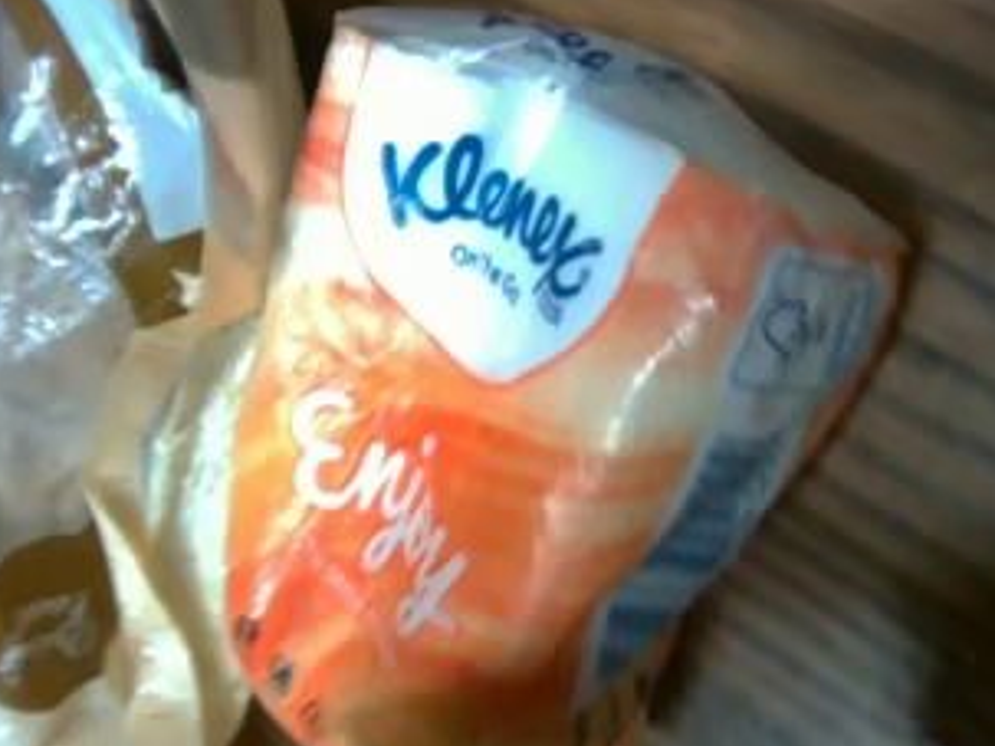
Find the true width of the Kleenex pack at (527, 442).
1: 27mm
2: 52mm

2: 52mm

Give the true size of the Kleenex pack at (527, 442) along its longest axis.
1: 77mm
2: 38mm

1: 77mm

